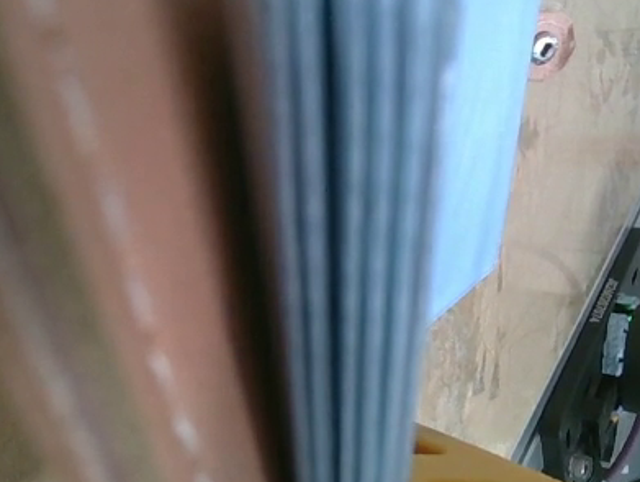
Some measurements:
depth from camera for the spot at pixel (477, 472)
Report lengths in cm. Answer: 7.4 cm
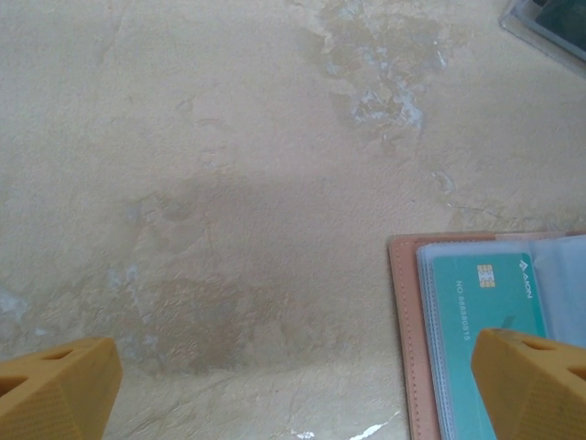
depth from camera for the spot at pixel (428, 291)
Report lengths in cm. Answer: 17.0 cm
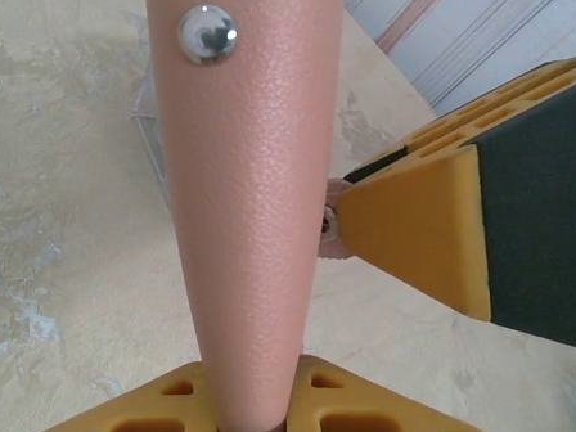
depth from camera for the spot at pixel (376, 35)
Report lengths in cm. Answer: 75.3 cm
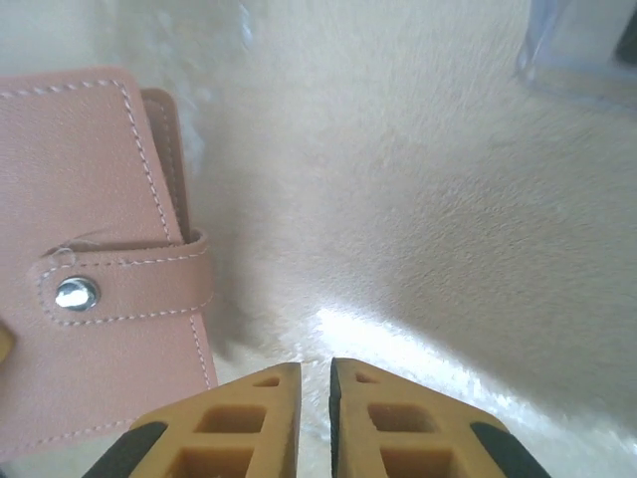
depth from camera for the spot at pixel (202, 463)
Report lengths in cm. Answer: 6.0 cm
